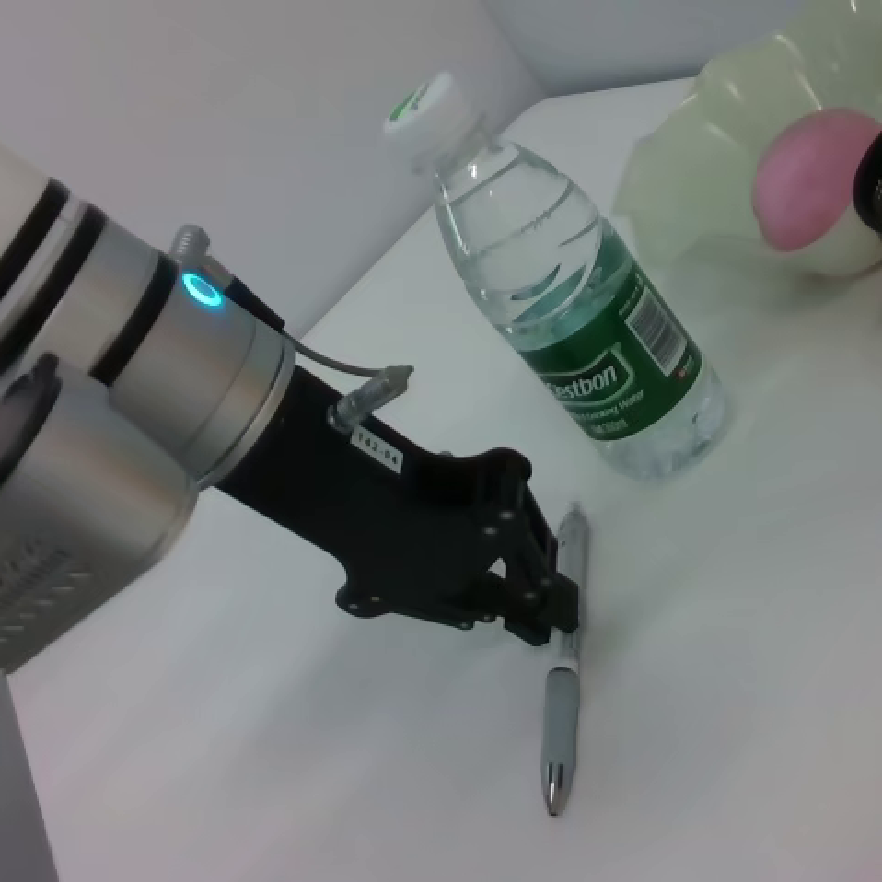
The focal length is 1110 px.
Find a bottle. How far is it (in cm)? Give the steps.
Position in the image: (555, 280)
Edge pixels: (409, 98), (697, 457)
Apparent size = √((697 - 409)² + (457 - 98)²) = 460 px
True size ≈ 17.9 cm
Distance from the camera = focal length × true size / apparent size = 1110 × 17.9 / 460 = 43.2 cm
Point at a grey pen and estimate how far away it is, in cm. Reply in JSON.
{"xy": [560, 735], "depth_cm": 39.0}
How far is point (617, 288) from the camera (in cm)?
41.5
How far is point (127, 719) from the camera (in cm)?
60.7
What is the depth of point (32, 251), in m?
0.292
